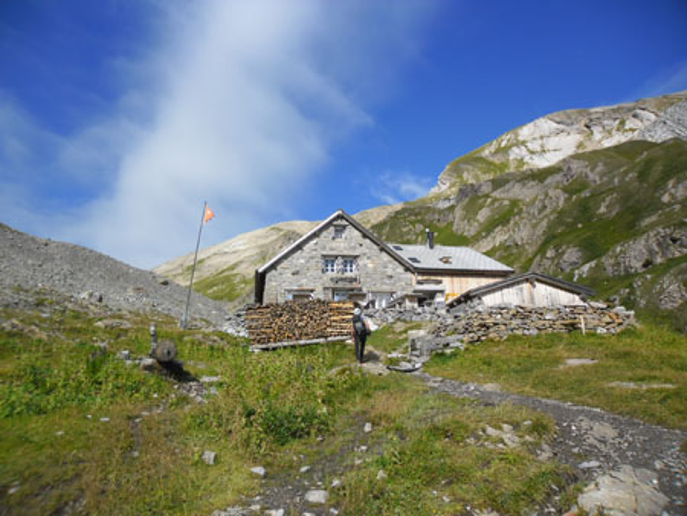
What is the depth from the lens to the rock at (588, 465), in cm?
545.0
